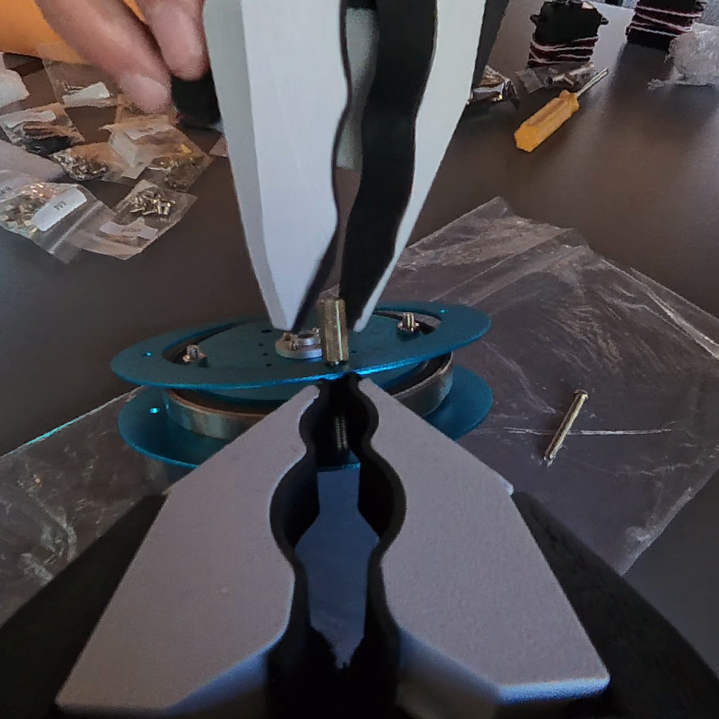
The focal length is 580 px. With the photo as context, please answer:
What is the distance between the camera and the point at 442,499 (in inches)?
3.64

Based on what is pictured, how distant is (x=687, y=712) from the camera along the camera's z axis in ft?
0.20

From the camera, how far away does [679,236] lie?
32.8cm

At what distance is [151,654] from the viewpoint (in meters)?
0.06

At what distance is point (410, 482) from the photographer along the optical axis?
0.316 ft

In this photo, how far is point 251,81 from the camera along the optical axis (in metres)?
0.11

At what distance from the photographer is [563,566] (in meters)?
0.08

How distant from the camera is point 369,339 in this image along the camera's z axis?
0.17 meters

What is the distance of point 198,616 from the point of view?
0.228ft
